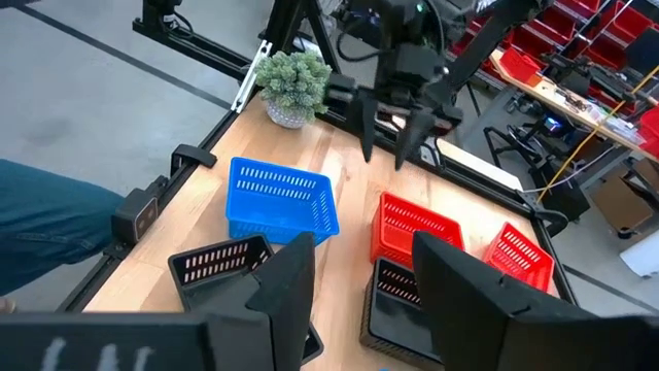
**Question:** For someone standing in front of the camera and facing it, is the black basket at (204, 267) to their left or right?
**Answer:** right

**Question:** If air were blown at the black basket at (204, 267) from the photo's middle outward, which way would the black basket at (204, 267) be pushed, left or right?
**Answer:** left

